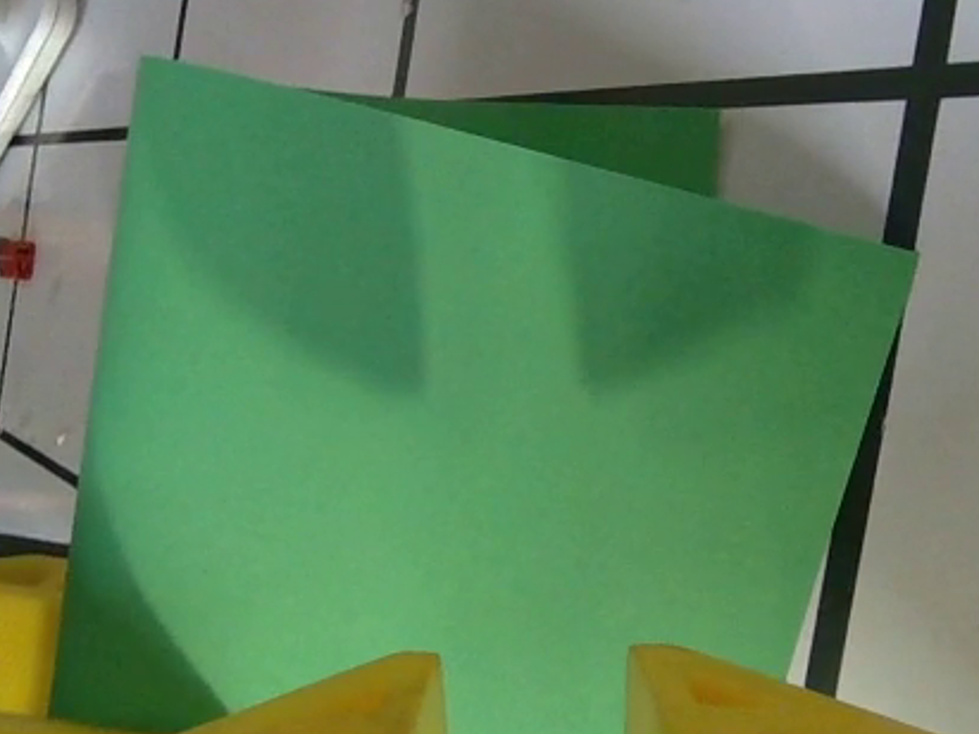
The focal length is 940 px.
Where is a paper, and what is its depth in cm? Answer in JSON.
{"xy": [508, 411], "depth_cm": 11.5}
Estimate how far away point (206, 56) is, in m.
0.24
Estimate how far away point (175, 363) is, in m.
0.12
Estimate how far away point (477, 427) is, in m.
0.12
